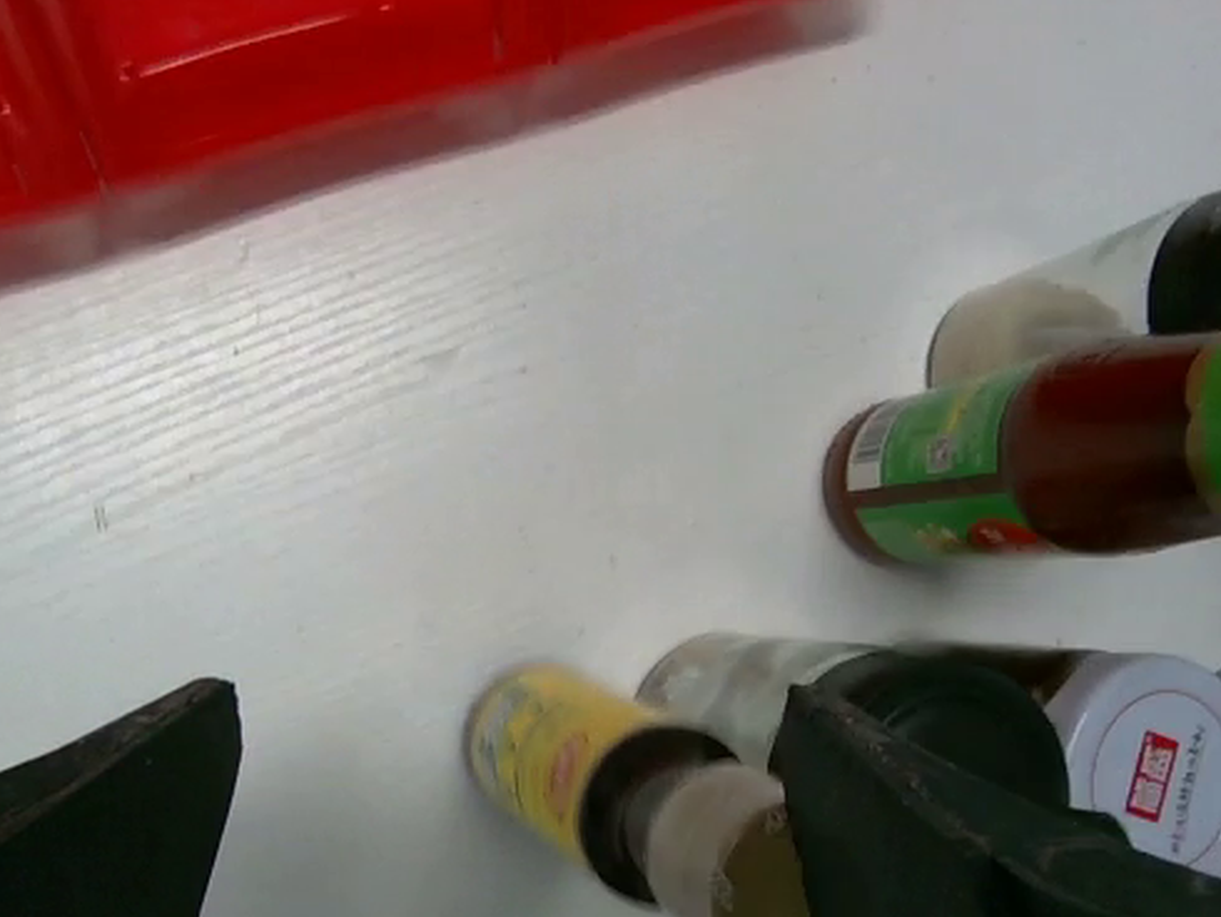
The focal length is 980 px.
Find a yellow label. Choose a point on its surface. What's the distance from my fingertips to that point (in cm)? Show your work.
Where the fingertips would meet: pixel (504, 702), depth ≈ 14.9 cm
Yellow label: pixel (544, 726), depth ≈ 23.8 cm
Forward = object depth − fingertip depth = 23.8 − 14.9 = 8.9 cm
Right of the fingertips ≈ 0.7 cm
Down from the fingertips ≈ 1.6 cm
Distance = √(forward² + right² + down²) = √(8.9² + 0.7² + 1.6²) = 9.1 cm
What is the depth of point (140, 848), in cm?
11.7
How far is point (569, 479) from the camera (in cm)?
29.2
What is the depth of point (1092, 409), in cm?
21.4
